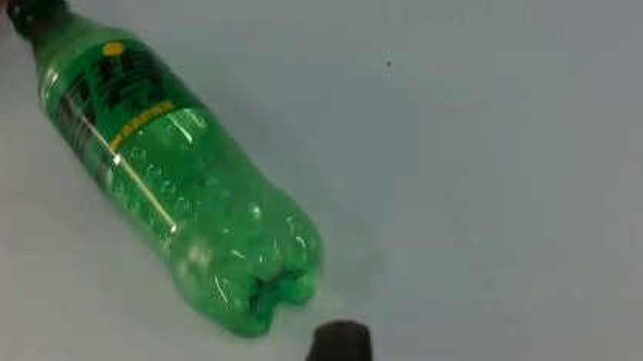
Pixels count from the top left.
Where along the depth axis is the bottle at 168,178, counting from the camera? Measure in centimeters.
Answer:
About 42.7 centimeters.
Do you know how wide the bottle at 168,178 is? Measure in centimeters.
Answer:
Roughly 6.2 centimeters.
